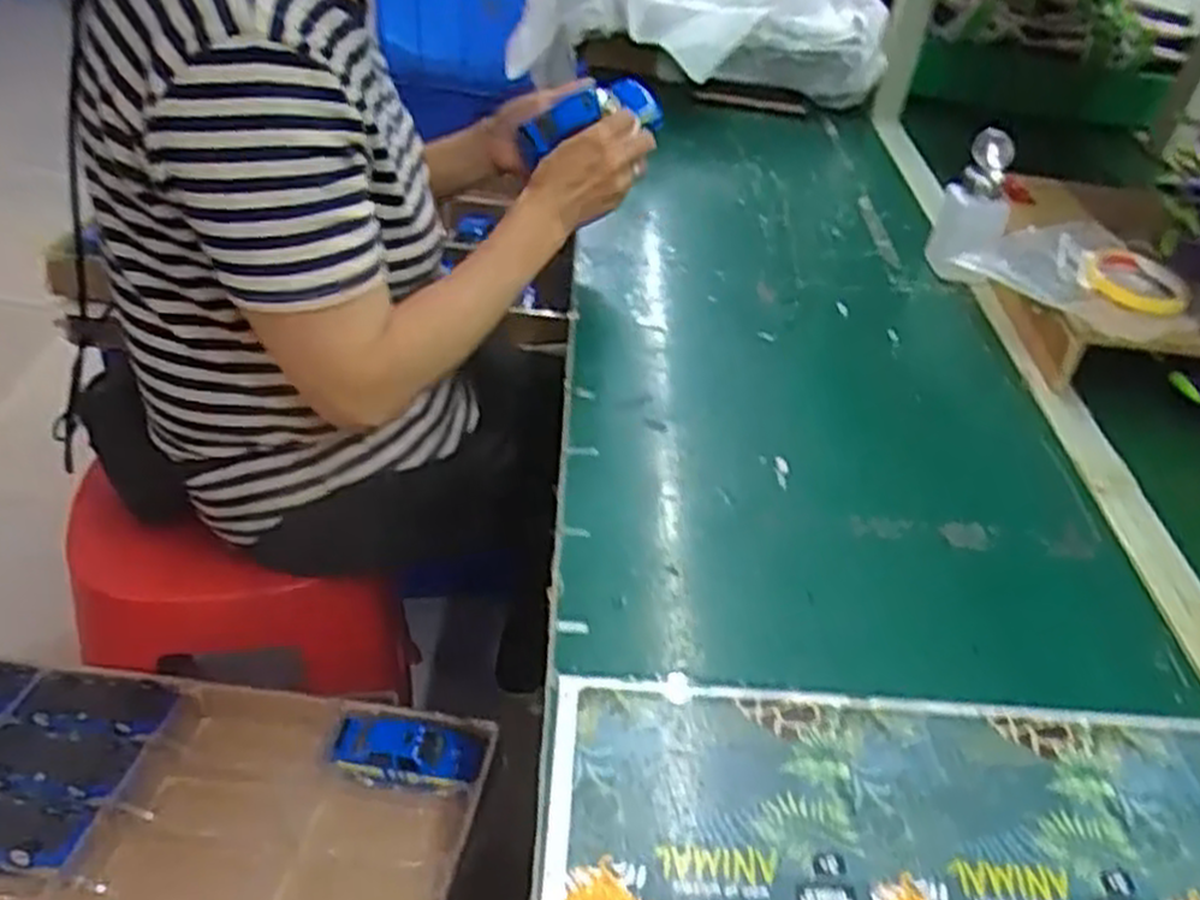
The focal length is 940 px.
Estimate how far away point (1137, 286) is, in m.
0.821
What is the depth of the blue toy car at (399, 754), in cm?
84.5
